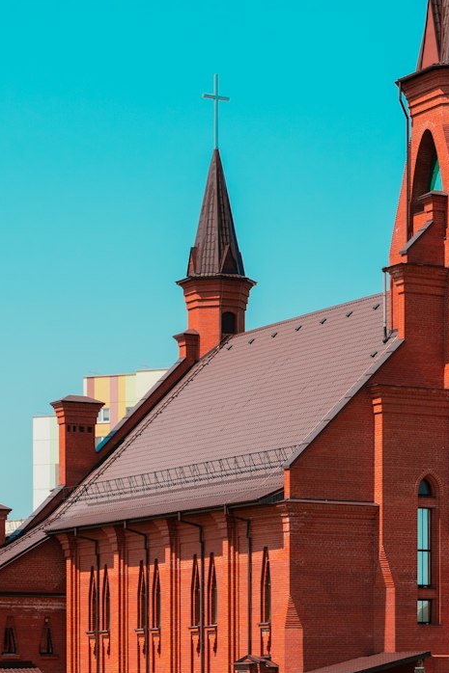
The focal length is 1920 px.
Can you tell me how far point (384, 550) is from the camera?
50.0 metres

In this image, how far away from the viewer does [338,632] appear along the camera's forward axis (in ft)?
163

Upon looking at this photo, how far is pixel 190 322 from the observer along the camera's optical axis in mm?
73070

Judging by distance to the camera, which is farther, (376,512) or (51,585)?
(51,585)

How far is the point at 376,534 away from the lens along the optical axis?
50.2 meters

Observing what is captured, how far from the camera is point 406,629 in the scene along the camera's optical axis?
5003cm

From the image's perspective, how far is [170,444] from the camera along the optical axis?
6447 cm

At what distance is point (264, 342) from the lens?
6510 cm

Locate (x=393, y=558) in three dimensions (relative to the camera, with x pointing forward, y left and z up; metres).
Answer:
(50.05, -4.39, -5.78)

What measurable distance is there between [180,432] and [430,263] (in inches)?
612

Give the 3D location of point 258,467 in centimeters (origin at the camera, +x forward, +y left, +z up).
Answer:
(5432, -96, -368)

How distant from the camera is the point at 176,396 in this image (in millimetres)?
69718

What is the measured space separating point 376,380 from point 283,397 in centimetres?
711

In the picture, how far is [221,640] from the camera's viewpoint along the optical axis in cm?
5370

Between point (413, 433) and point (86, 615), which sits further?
point (86, 615)

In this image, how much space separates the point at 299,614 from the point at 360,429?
16.7ft

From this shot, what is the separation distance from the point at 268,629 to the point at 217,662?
3891mm

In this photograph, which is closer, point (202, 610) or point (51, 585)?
point (202, 610)

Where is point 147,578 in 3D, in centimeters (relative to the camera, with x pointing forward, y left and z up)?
(5971, 237, -746)

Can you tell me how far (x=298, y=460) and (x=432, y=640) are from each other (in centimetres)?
602

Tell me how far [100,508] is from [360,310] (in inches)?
537
